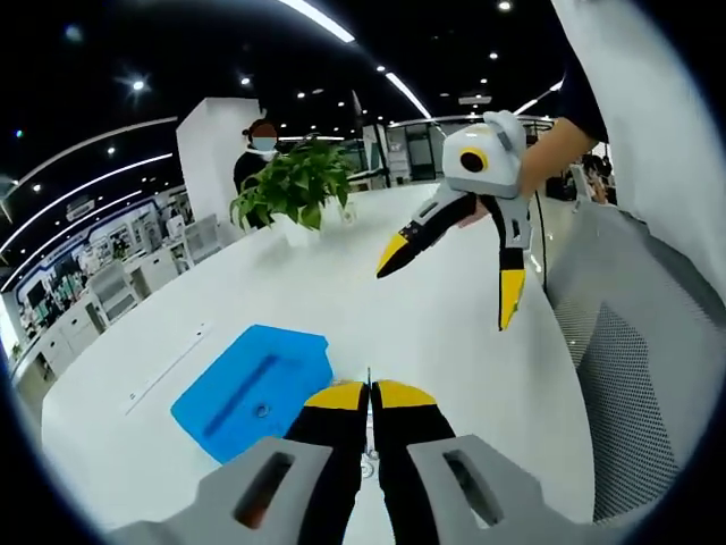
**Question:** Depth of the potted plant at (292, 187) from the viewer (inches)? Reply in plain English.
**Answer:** 23.5 inches or so.

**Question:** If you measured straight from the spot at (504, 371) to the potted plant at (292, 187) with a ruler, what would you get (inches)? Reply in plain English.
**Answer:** Estimated: 24.4 inches.

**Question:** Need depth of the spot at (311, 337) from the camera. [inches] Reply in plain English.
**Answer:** Looks like 9.7 inches.

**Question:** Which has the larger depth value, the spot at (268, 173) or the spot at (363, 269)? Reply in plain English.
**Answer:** The more distant is the spot at (268, 173).

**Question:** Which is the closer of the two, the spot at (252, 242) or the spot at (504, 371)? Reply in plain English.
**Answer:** The nearer one is the spot at (504, 371).

